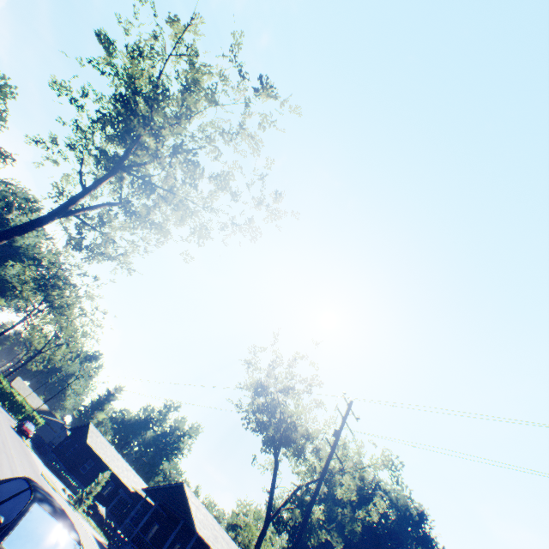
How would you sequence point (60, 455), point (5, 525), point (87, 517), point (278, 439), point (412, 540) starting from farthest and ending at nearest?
point (60, 455) > point (412, 540) > point (87, 517) > point (278, 439) > point (5, 525)

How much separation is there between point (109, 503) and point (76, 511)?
21202 mm

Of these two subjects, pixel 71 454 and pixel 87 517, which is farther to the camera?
pixel 71 454

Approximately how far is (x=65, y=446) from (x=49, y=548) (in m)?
54.4

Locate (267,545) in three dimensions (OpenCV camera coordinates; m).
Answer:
(-1.81, 67.32, 68.06)

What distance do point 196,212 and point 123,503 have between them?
49284 millimetres

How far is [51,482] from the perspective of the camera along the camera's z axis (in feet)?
84.7

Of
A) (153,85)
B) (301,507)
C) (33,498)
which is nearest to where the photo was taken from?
(33,498)

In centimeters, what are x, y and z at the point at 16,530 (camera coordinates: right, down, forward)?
(-391, 388, 416)

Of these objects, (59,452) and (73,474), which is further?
(59,452)

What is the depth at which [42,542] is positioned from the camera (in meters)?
4.36

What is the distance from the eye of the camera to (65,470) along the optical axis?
127ft

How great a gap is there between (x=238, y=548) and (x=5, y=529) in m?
35.6

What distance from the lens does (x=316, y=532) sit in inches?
754

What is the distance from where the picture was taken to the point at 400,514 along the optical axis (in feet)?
129

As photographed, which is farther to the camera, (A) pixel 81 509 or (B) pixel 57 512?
(A) pixel 81 509

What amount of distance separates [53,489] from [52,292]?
38377 millimetres

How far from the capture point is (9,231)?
14.2 m

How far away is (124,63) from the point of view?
60.3 feet

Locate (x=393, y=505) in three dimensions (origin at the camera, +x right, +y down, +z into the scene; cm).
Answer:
(1716, 3340, 3966)

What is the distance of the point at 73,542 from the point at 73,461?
4803 cm

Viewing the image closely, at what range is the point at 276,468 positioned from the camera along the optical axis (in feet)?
75.5

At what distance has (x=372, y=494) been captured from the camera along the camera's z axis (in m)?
41.6
